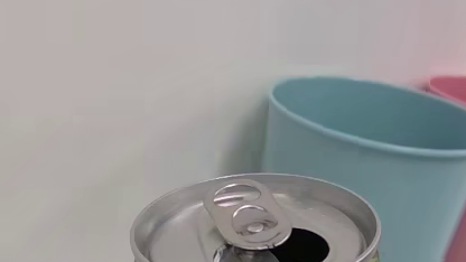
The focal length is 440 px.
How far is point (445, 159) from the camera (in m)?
0.254
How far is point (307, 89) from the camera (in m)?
0.369
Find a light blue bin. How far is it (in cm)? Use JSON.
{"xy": [419, 166], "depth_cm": 25.4}
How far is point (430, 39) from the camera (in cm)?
42.5
